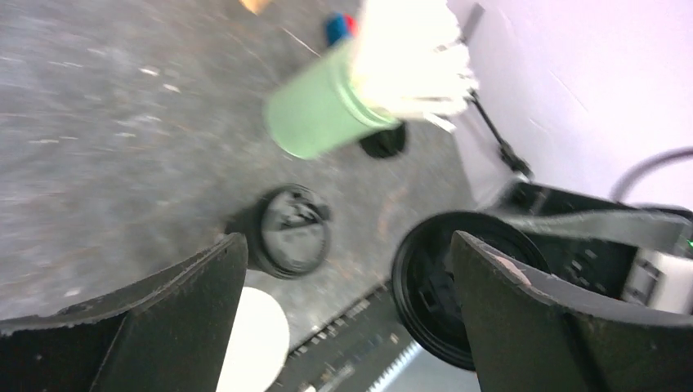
1. Tool tip moves 10 cm along its heading. Still short of the green cup afterwards? Reply YES or NO.
YES.
2. Where's the green cup relative to the claw, left or right?
The green cup? left.
